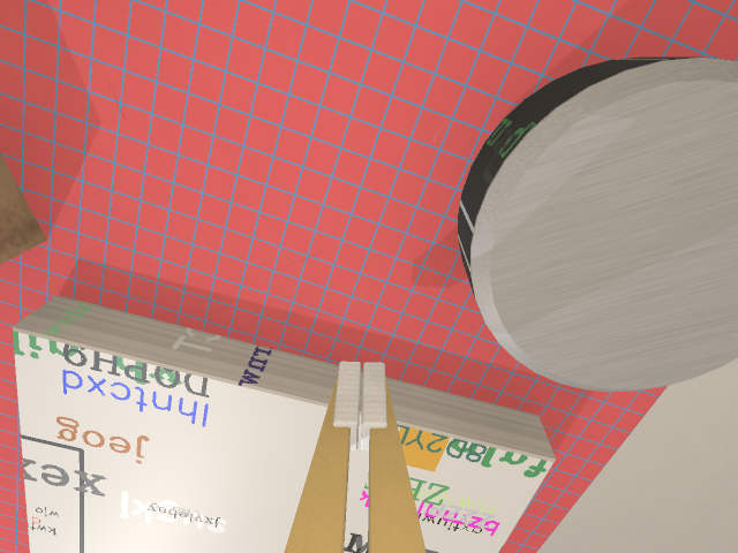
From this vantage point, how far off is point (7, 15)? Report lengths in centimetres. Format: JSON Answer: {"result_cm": 12.6}
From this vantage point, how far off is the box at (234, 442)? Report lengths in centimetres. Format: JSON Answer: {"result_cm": 15.7}
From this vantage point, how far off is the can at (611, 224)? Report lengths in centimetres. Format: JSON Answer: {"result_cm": 10.6}
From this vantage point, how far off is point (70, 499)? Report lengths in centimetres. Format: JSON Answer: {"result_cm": 17.4}
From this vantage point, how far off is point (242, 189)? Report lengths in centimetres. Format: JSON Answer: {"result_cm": 14.3}
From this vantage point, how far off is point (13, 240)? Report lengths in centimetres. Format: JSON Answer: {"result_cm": 14.1}
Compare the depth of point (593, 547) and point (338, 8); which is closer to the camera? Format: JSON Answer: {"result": "point (338, 8)"}
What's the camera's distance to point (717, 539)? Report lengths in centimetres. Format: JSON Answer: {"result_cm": 153.9}
